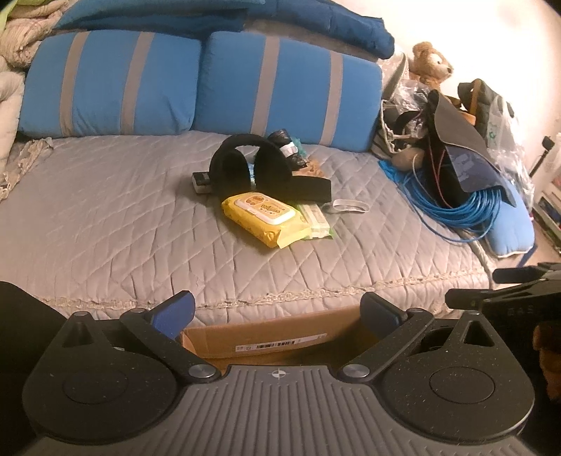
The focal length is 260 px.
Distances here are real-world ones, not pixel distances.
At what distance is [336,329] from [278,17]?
830mm

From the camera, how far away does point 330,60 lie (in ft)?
2.126

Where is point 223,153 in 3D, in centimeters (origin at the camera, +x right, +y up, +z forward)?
(-8.6, 12.4, 38.9)

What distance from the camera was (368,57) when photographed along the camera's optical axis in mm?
736

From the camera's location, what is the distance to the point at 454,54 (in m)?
0.821

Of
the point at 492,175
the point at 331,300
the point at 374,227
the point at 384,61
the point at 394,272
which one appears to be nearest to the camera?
the point at 331,300

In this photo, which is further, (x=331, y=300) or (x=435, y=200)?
(x=435, y=200)

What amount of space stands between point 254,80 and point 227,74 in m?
0.077

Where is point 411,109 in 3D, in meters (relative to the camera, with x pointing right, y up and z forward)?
(0.442, 0.410, 0.714)

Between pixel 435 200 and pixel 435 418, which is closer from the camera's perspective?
pixel 435 418

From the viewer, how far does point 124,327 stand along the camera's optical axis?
0.247ft

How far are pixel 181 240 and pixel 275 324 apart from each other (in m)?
0.189

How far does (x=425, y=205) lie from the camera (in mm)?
626

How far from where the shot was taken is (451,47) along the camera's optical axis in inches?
31.34

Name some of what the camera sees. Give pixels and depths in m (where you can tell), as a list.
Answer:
- small dark block (202, 182)
- box (274, 337): 0.298 m
- black band (245, 168)

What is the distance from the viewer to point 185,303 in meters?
0.120

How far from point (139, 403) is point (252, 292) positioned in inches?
11.90

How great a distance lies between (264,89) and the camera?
643mm
